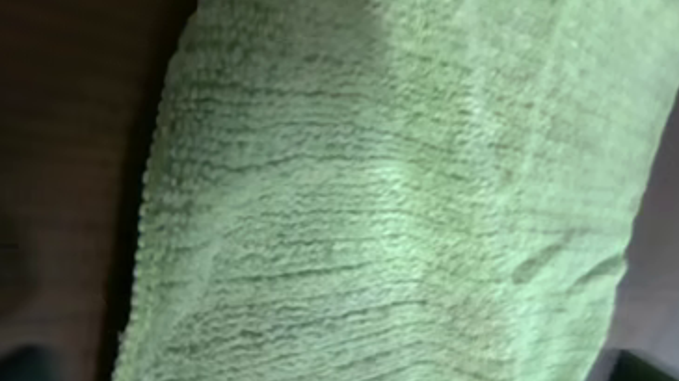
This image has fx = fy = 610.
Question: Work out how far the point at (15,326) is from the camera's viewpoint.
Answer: 10.7 cm

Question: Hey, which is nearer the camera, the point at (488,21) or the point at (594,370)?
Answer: the point at (488,21)

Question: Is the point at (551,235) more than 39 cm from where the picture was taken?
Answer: no

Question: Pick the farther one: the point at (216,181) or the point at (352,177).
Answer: the point at (352,177)

